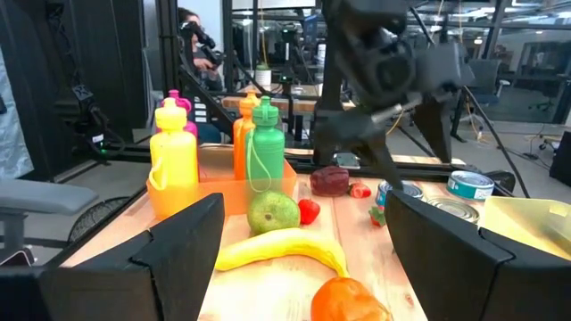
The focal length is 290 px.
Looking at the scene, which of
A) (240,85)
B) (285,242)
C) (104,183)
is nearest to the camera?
(285,242)

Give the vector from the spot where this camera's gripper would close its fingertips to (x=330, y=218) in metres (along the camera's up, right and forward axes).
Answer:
(-0.088, 0.071, 0.405)

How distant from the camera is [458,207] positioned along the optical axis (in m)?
0.478

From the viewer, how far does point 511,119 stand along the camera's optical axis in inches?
178.63

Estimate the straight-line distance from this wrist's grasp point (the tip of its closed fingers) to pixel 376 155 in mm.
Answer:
204

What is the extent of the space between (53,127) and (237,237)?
275.7cm

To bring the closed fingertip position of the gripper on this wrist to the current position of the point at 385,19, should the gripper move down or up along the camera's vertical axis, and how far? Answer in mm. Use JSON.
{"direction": "up", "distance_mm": 138}

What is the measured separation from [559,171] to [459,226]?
3.978 meters

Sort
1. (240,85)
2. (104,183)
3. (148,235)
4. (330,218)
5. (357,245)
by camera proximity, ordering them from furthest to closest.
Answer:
(104,183) → (240,85) → (330,218) → (357,245) → (148,235)

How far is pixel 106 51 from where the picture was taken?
295.5 centimetres

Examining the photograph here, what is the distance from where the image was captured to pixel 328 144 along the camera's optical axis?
292mm

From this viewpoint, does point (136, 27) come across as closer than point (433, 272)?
No

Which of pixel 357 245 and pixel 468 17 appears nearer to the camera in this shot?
pixel 357 245

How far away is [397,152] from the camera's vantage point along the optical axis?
3319 millimetres

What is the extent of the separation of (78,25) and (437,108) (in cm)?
324.9

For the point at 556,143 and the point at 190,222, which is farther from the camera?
the point at 556,143

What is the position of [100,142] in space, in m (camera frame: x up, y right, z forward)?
(0.039, -0.473, 0.741)

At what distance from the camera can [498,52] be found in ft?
14.282

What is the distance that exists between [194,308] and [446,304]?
0.068 m

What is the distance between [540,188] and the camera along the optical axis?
272.8 centimetres

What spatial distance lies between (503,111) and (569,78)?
0.940 meters

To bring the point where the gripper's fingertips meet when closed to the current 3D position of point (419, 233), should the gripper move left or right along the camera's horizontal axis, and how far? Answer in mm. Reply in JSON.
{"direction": "right", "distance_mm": 29}

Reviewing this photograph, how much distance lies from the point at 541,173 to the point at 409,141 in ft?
4.533

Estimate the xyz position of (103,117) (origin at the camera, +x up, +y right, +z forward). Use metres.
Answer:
(0.102, -0.457, 0.727)

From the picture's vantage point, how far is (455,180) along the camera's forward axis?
617mm

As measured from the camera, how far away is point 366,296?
0.880ft

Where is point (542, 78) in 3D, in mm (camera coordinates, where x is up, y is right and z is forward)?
(1201, 3911, 4341)
